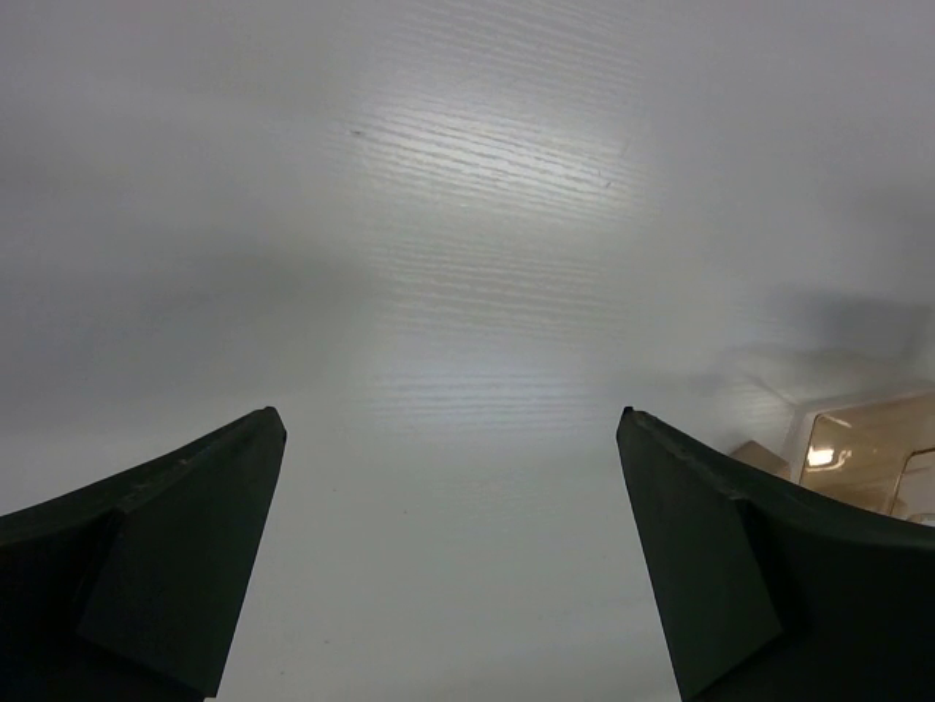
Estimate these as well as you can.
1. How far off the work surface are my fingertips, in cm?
The fingertips are 10.9 centimetres off the work surface.
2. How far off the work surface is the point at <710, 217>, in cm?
Measured up from the work surface, the point at <710, 217> is at 0.0 centimetres.
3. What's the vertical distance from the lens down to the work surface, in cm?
The lens's height over the work surface is 23.2 centimetres.
